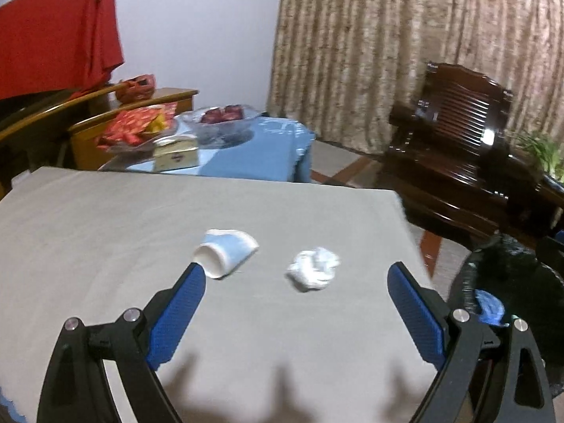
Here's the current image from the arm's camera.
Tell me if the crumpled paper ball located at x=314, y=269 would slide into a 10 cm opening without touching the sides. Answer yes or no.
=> yes
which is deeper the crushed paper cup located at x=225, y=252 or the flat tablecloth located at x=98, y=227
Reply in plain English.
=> As for the crushed paper cup located at x=225, y=252 and the flat tablecloth located at x=98, y=227, the farther away is the flat tablecloth.
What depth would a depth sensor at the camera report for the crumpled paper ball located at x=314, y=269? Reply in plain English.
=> The distance from the camera to the crumpled paper ball located at x=314, y=269 is 30.5 cm.
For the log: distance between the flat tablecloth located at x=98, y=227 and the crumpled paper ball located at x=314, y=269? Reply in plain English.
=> The flat tablecloth located at x=98, y=227 and the crumpled paper ball located at x=314, y=269 are 41.0 cm apart.
